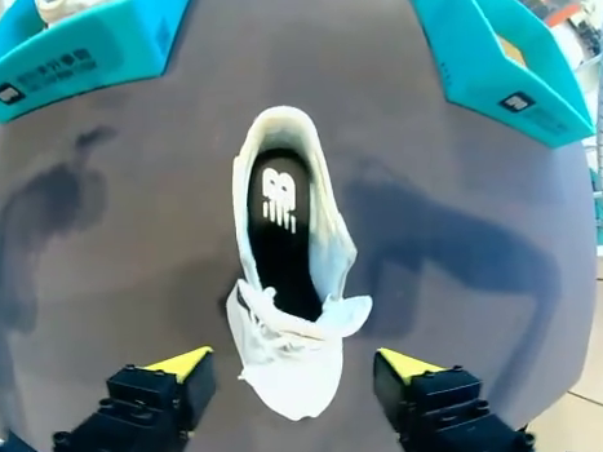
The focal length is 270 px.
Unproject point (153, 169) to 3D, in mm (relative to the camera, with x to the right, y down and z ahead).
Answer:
(-168, -68, 273)

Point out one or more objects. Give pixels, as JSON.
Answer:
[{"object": "shoe", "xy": [291, 310]}]

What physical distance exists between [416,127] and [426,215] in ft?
0.40

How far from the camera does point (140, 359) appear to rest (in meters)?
0.25

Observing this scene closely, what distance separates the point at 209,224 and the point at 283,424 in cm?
25.3

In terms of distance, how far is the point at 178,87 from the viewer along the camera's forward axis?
28.7 centimetres

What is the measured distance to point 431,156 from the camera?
0.33 meters

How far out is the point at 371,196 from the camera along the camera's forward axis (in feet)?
1.02

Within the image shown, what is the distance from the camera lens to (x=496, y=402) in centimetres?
32.0

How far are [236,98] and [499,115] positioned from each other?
42.2 cm

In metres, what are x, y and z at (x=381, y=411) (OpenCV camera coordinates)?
(0.108, 0.241, 0.286)

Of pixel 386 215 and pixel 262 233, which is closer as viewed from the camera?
pixel 262 233

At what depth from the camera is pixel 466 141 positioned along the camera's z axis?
1.144 ft

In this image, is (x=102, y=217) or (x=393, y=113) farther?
(x=393, y=113)

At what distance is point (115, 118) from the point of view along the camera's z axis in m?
0.27

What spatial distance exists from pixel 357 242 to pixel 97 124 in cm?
36.4

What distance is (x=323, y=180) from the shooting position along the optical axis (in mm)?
210

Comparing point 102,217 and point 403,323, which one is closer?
point 102,217
